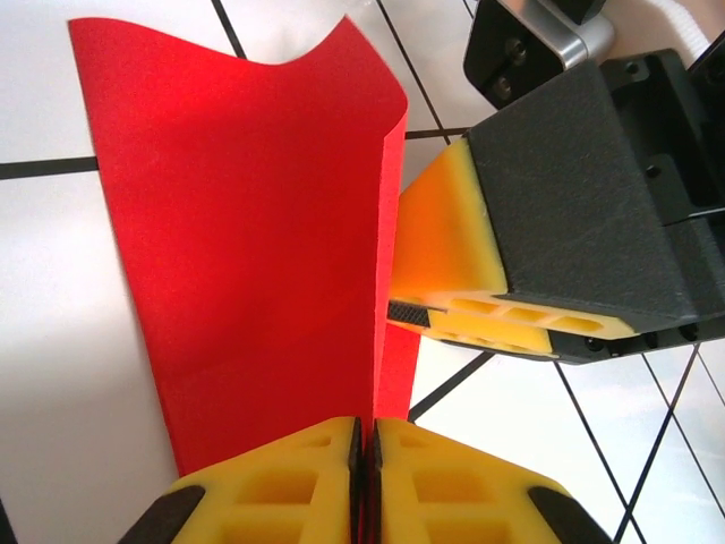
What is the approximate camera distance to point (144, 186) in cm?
12.0

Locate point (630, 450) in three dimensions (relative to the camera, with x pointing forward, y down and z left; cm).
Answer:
(22.8, 9.0, -13.9)

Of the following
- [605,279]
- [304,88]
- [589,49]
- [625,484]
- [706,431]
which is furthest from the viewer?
[706,431]

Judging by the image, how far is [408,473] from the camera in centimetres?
6.8

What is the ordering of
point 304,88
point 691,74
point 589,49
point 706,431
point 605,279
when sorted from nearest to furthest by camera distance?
point 605,279
point 691,74
point 589,49
point 304,88
point 706,431

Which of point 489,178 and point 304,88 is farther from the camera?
point 304,88

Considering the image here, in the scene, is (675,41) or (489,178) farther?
(675,41)

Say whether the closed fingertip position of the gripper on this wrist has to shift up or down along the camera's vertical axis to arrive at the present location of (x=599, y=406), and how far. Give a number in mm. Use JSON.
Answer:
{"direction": "down", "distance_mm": 32}

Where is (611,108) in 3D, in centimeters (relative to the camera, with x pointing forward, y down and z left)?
(9.2, -3.5, -5.2)

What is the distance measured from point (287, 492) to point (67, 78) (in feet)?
0.378

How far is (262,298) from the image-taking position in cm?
12.8

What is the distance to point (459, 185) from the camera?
9.6 cm

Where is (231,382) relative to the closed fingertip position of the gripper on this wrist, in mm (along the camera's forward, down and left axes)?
(22, -6, 35)

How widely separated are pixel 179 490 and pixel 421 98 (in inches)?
8.03

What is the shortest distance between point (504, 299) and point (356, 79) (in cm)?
12.1

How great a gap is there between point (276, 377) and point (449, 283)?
2.16 inches

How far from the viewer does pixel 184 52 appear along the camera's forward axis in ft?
0.453

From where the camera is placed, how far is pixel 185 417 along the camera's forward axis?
10.6cm

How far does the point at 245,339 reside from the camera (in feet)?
0.401

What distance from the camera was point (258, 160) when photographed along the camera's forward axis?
147 mm

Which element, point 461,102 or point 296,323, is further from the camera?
point 461,102

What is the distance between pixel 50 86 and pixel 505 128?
111 mm

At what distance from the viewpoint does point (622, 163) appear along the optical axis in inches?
3.52

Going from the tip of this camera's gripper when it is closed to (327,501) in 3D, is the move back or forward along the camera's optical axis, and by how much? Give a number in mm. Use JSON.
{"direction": "back", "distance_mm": 33}

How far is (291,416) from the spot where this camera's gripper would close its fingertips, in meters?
0.030

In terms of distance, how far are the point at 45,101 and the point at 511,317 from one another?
126 mm

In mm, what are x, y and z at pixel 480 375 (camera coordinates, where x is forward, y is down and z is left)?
(176, 40, -47)
